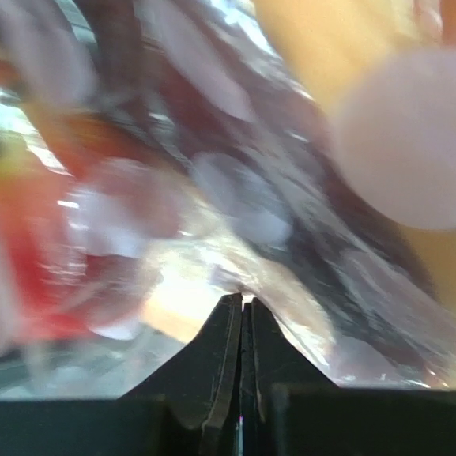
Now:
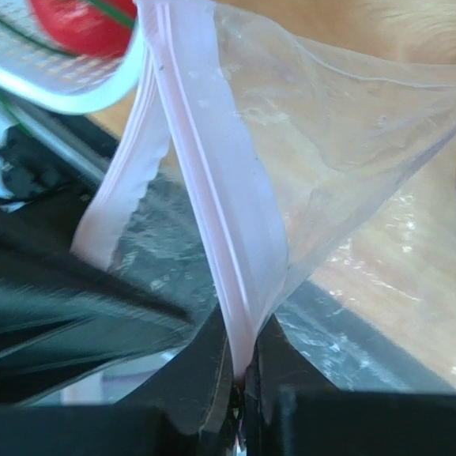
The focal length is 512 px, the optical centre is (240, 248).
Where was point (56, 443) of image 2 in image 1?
on the gripper
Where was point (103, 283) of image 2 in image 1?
moved
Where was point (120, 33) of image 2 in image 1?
out of view
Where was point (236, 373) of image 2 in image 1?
on the gripper
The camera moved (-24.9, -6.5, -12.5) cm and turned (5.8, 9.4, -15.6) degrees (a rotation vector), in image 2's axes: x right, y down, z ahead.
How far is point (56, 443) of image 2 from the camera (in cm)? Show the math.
In image 1: it moves with the camera, so can't triangulate
Estimated depth ≈ 3.2 cm
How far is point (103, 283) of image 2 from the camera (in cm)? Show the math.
In image 1: it moved, so can't triangulate
Estimated depth ≈ 16.2 cm
